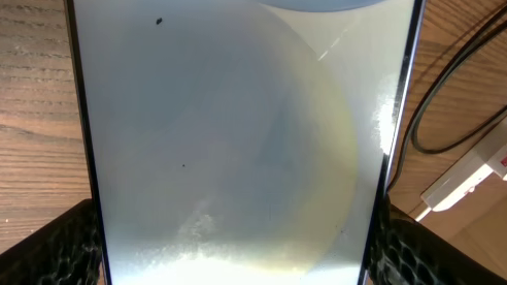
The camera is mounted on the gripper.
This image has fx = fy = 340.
To reach the phone, does the white adapter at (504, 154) need to go left or right, judging by the image?
left

The white adapter won't move. To reach it, does the phone go up or down in the image?
down

The phone stays put while the white adapter is moved to it. Is that move closer to the camera or farther from the camera?
closer

